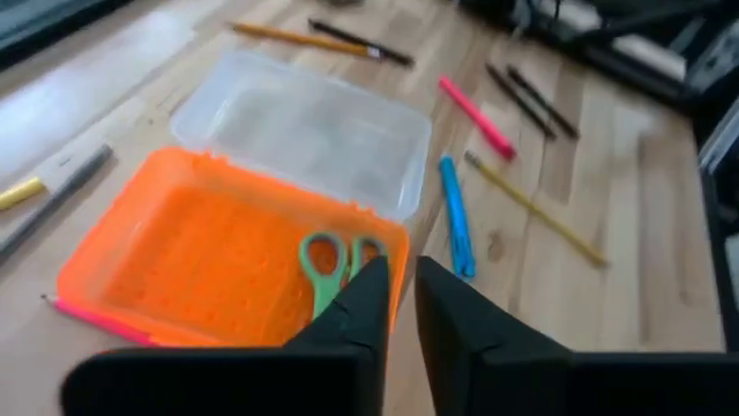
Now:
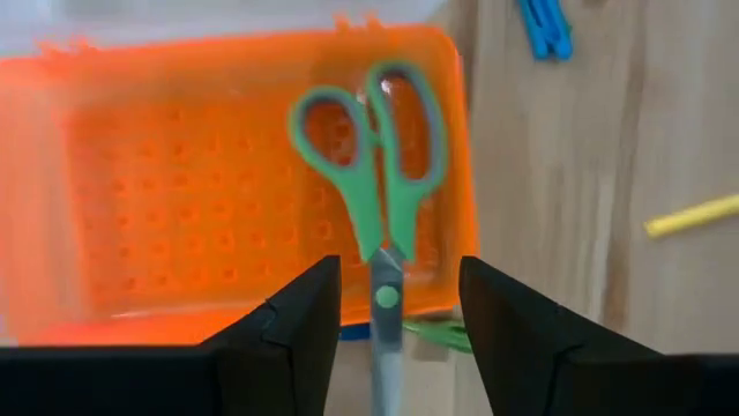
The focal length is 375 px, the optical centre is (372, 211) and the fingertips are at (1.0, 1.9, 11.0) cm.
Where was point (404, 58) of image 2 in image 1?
[379, 237]
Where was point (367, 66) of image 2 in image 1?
[357, 232]
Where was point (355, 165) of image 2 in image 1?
[329, 278]
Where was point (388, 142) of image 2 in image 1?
[354, 274]
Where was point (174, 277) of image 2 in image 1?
[174, 304]
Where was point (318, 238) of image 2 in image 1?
[282, 318]
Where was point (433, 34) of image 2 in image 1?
[400, 232]
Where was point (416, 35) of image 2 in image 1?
[391, 228]
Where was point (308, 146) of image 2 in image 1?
[307, 257]
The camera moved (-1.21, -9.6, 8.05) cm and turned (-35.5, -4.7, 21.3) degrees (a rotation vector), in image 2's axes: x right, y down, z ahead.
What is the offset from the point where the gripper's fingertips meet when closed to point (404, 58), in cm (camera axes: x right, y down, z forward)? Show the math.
In image 1: (379, 237)
Lens distortion: small
Without the rotation = (379, 237) rotated by (35.5, 4.7, -21.3) degrees = (375, -26)
Disparity in y = -26 - 58 = -84 px
Pixels from centre = -26 - 211 = -237 px
Depth = (focal length * move down - pixels from centre * move ahead) / disparity = (375 * (-9.6) - (-237) * 8.05) / (-84) = (-3600 - (-1907.85)) / (-84) = -1692.15 / (-84) = 20.1 cm
Right of the camera = (x - centre x) * depth / focal length = (404 - 372) * 20.1 / 375 = 1.7 cm
Down from the camera = (y - centre y) * depth / focal length = (58 - 211) * 20.1 / 375 = -8.2 cm
From the fingertips = (right, down, depth) - fingertips = (1.7, -8.2, 20.1) - (1.0, 1.9, 11.0) = (0.7, -10.1, 9.1) cm
Between the fingers? no
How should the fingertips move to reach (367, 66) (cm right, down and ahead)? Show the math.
In image 1: (357, 232)
Lens distortion: small
Without the rotation = (357, 232) rotated by (35.5, 4.7, -21.3) degrees = (349, -21)
Disparity in y = -21 - 66 = -87 px
Pixels from centre = -21 - 211 = -232 px
Depth = (focal length * move down - pixels from centre * move ahead) / disparity = (375 * (-9.6) - (-232) * 8.05) / (-87) = (-3600 - (-1867.6)) / (-87) = -1732.4 / (-87) = 19.9 cm
Right of the camera = (x - centre x) * depth / focal length = (367 - 372) * 19.9 / 375 = -0.3 cm
Down from the camera = (y - centre y) * depth / focal length = (66 - 211) * 19.9 / 375 = -7.7 cm
From the fingertips = (right, down, depth) - fingertips = (-0.3, -7.7, 19.9) - (1.0, 1.9, 11.0) = (-1.3, -9.6, 8.9) cm
Between the fingers? no
